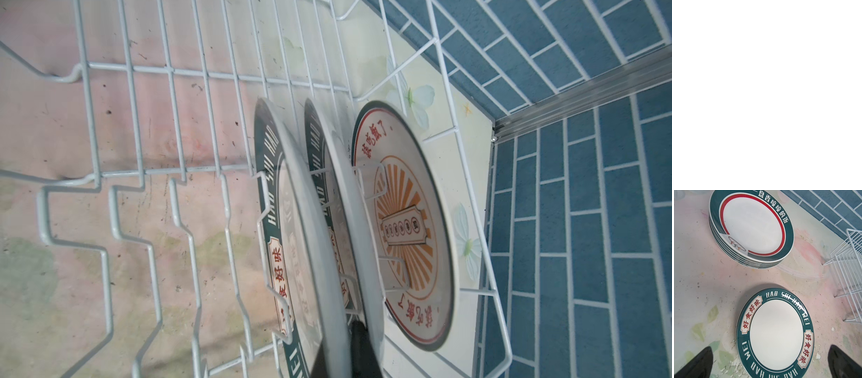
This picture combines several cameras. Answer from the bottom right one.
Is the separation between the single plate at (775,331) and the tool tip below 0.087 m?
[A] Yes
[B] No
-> B
